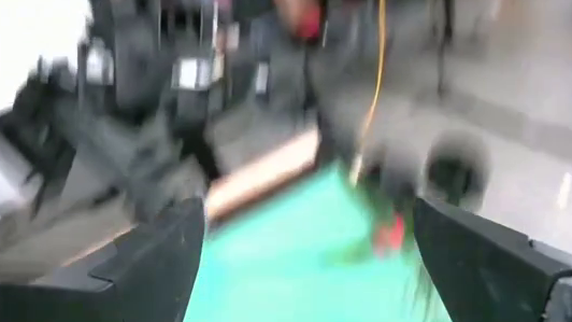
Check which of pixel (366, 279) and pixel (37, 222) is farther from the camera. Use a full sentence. Comparing pixel (37, 222) and pixel (366, 279), the more distant object is pixel (37, 222).
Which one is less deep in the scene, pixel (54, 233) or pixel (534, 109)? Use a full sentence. Of pixel (534, 109) and pixel (54, 233), the one nearer the lens is pixel (534, 109).
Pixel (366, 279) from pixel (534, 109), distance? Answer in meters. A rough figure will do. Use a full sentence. Taking depth into account, pixel (366, 279) and pixel (534, 109) are 2.1 m apart.
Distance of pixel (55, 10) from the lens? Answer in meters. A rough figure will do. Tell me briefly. The z-distance from the camera to pixel (55, 10) is 2.7 m.
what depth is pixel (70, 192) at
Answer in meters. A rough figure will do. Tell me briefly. The camera's distance to pixel (70, 192) comes out to 1.0 m.
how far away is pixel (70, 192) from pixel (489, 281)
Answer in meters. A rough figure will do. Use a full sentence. Taking depth into account, pixel (489, 281) and pixel (70, 192) are 1.2 m apart.
